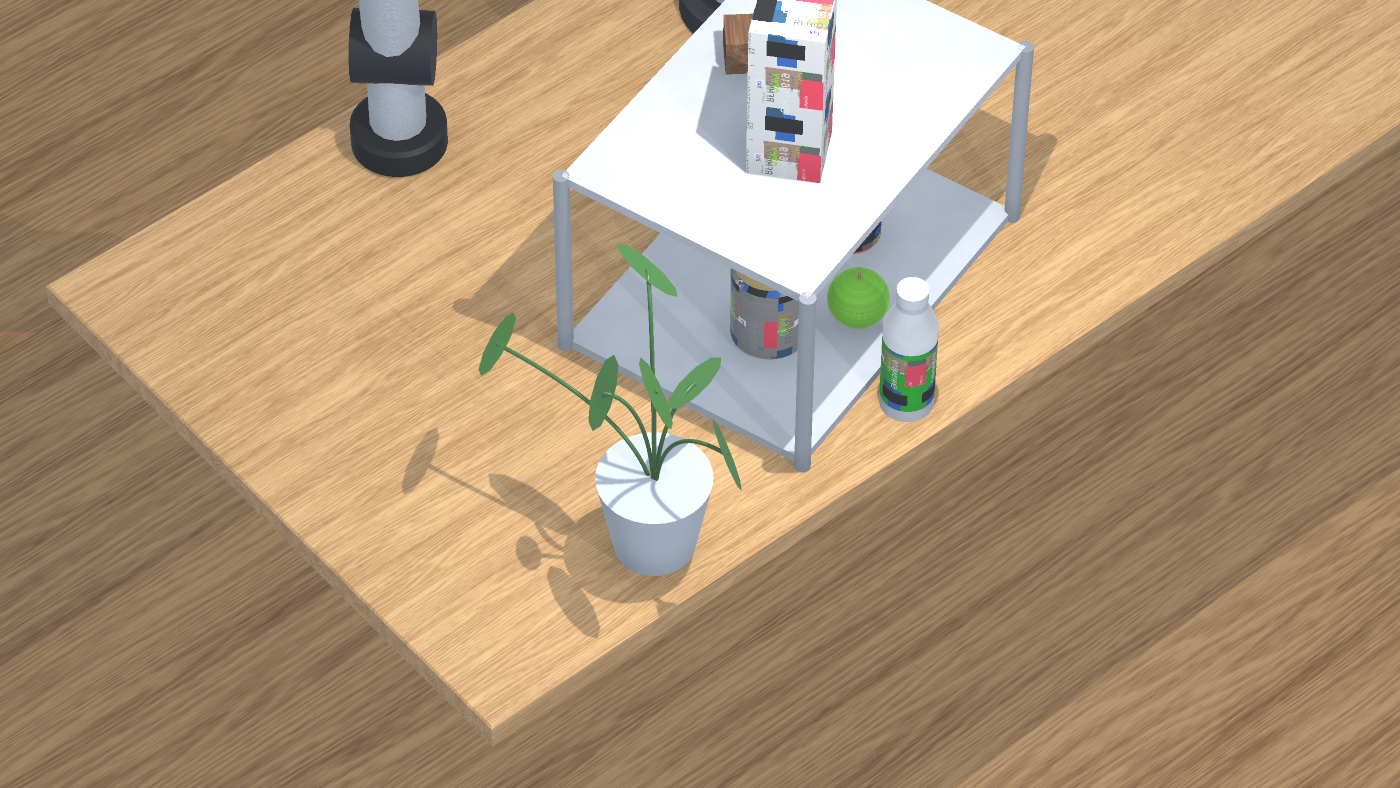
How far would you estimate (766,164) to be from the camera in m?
4.239

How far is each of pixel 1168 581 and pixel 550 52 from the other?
94.1 cm

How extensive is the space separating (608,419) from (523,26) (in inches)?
26.19

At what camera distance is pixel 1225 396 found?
5.237 m

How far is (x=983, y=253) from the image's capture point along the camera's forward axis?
451.0 cm

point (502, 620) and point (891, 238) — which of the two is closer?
point (502, 620)

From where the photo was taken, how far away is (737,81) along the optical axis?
4.329 meters

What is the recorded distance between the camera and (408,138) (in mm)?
4557

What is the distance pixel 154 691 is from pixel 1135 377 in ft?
3.822

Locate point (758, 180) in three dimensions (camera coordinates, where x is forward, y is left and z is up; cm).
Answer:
(424.8, -5.4, 19.5)

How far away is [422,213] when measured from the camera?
4542 mm

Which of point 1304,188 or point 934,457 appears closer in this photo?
point 1304,188

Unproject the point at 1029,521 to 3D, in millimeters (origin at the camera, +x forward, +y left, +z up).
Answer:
(5119, -363, -141)

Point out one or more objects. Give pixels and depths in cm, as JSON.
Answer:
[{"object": "bottle", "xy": [909, 353], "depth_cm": 429.7}]

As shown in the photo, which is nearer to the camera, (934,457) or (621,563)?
(621,563)

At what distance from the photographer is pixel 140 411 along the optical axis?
5216 mm

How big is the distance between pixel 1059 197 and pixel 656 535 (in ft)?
2.062

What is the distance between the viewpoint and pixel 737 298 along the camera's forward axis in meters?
4.358
